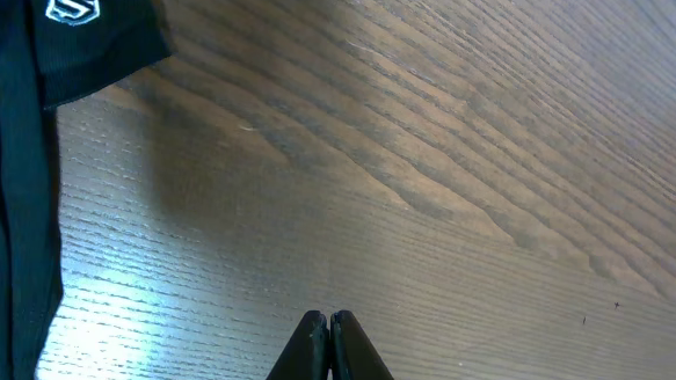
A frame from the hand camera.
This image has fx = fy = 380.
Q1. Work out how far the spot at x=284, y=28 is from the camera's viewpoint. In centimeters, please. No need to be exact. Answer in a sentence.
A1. The distance between the lens and the spot at x=284, y=28 is 18 cm.

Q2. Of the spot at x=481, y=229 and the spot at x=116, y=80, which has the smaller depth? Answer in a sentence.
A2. Between the spot at x=116, y=80 and the spot at x=481, y=229, the nearer to the camera turns out to be the spot at x=116, y=80.

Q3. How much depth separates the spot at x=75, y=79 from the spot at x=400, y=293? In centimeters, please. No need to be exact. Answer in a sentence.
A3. Relative to the camera, the spot at x=400, y=293 is deeper than the spot at x=75, y=79 by 8 cm.

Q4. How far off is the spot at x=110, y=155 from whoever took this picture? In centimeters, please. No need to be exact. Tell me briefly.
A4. The camera depth at the spot at x=110, y=155 is 15 cm.

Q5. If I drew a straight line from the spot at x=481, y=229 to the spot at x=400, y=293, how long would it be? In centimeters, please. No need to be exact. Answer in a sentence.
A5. The distance of the spot at x=481, y=229 from the spot at x=400, y=293 is about 7 cm.

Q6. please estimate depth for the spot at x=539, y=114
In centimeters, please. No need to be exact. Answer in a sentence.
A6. Measured from the camera, the spot at x=539, y=114 is 25 cm away.

